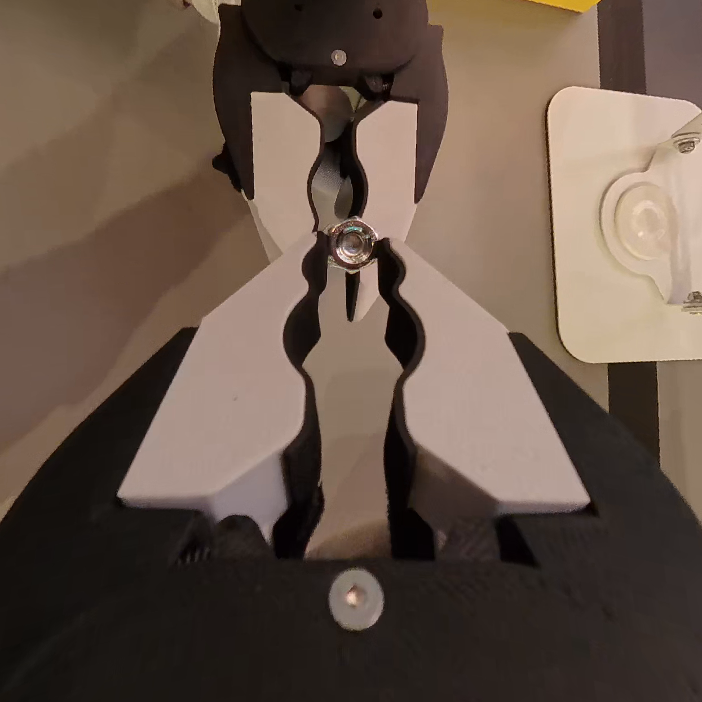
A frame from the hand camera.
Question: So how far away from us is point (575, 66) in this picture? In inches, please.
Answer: 13.8 in

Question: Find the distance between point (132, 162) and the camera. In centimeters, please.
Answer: 28.1 cm

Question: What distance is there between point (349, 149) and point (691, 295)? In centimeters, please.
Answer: 33.0 cm

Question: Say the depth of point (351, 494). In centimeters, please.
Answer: 32.8 cm

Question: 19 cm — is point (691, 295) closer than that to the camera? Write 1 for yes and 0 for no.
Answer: 0

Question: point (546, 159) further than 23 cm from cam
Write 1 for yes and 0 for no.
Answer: 1

